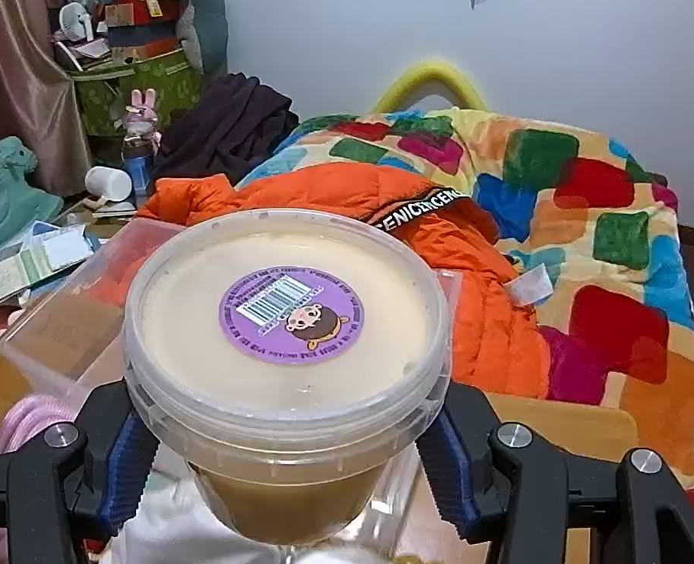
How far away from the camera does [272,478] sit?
0.08 m

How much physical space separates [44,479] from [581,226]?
73.6 cm

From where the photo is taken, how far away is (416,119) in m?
1.03

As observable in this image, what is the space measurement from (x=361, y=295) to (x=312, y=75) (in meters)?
1.79

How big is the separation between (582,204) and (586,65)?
0.99 m

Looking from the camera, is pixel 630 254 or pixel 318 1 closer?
pixel 630 254

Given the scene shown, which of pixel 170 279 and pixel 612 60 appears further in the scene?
pixel 612 60

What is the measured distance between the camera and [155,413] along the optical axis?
0.08 metres

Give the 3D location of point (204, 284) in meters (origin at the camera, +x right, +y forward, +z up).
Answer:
(-0.030, 0.097, -0.001)

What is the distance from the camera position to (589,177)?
2.377 feet

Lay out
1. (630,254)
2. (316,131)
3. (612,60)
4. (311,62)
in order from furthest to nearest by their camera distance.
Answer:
(311,62), (612,60), (316,131), (630,254)

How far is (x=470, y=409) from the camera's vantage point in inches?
3.76

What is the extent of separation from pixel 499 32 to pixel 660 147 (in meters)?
0.73

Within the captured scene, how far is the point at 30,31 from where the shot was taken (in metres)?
1.34

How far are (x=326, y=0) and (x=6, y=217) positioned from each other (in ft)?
4.81

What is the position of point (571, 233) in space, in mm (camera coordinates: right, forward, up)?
(345, 664, 64)

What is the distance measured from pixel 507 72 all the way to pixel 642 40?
1.717 feet

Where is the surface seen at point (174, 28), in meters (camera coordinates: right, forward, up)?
(-0.665, 1.585, 0.998)

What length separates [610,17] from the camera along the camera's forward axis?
3.965 feet

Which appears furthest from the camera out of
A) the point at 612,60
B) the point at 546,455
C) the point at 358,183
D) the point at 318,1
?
the point at 318,1

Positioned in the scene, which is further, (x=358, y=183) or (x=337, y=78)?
(x=337, y=78)

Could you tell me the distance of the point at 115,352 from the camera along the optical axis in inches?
13.04

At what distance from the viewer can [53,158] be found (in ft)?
5.32
